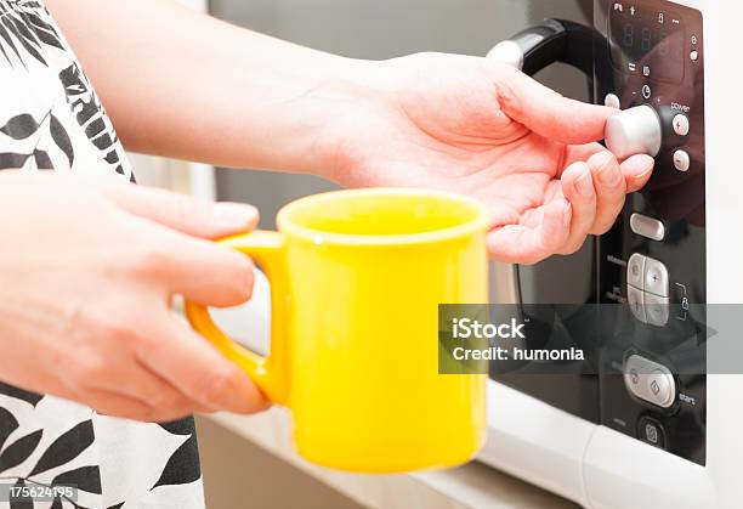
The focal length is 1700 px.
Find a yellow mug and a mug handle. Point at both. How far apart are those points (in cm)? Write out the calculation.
Yellow mug: pixel (368, 327), depth ≈ 63.6 cm
Mug handle: pixel (279, 305), depth ≈ 66.1 cm
Difference across the image ≈ 3.5 cm
Depth difference = 66.1 - 63.6 = 2.5 cm
Straight-line distance = √(difference across the image² + depth difference²) = √(3.5² + 2.5²) = 4.3 cm
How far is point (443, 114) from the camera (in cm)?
90.3
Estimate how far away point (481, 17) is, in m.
0.938
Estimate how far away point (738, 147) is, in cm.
78.1
